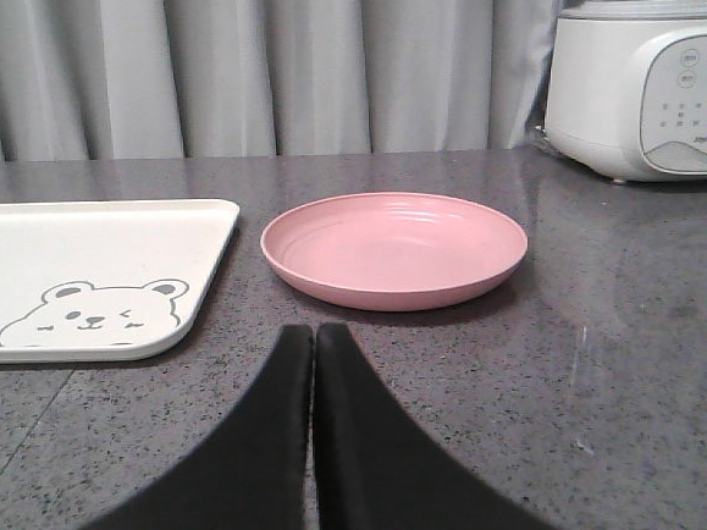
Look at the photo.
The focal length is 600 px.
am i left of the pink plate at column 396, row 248 Yes
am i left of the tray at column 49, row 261 No
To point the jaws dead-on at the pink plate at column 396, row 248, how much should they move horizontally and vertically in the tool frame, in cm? Right 7 centimetres / down 13 centimetres
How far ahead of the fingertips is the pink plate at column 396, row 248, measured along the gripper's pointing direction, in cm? 35 centimetres
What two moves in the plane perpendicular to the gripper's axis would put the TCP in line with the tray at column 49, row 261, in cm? Left 21 centimetres / down 14 centimetres
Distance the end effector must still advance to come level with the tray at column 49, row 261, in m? 0.35 metres
